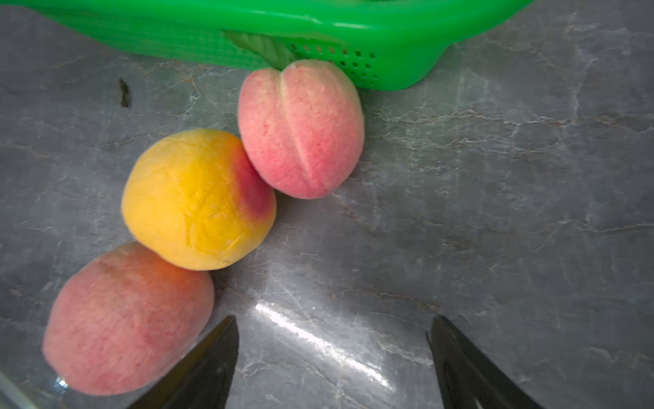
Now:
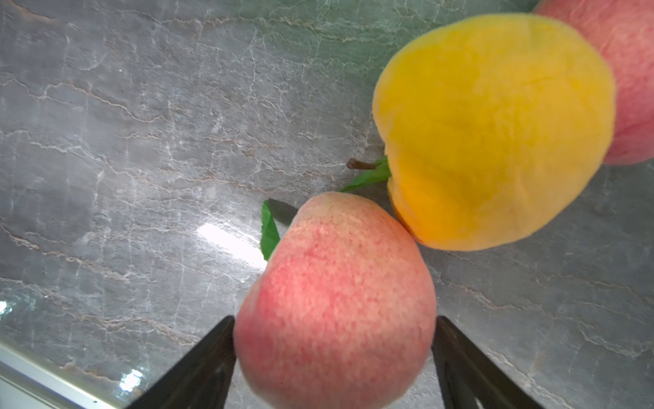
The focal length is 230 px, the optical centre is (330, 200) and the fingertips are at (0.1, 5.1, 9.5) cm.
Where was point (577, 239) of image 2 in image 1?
[361, 257]
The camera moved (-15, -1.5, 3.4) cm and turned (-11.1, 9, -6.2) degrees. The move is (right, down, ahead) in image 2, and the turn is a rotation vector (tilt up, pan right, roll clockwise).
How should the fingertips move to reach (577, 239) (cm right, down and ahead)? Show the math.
Match in image 1: (361, 257)
Lens distortion: small
Corrected for the turn = (361, 257) rotated by (11.1, -9, 6.2) degrees = (321, 212)
Parallax in x = 321 - 577 = -256 px
Pixels from centre = 321 - 330 = -9 px
Depth = (focal length * move right - pixels from centre * move ahead) / parallax = (230 * (-15) - (-9) * 3.4) / (-256) = (-3450 - (-30.6)) / (-256) = -3419.4 / (-256) = 13.4 cm
Right of the camera = (x - centre x) * depth / focal length = (577 - 330) * 13.4 / 230 = 14.4 cm
Down from the camera = (y - centre y) * depth / focal length = (239 - 200) * 13.4 / 230 = 2.3 cm
From the fingertips = (right, down, depth) - fingertips = (14.4, 2.3, 13.4) - (0.1, 5.1, 9.5) = (14.3, -2.8, 3.9) cm
Would closing now pinch that exact spot? no
